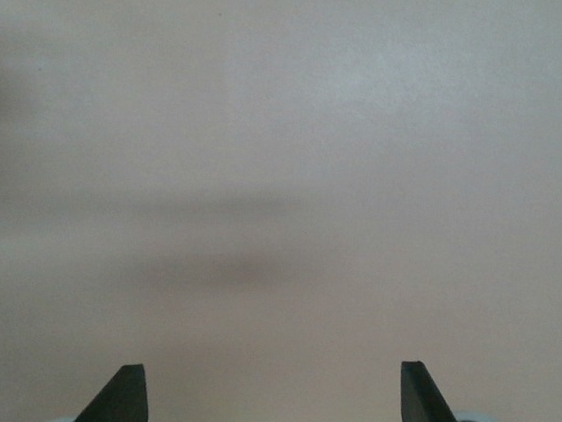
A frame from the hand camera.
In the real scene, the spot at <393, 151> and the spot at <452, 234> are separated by 140 mm, point to point.
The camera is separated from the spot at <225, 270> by 615 mm.
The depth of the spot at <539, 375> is 607 mm.
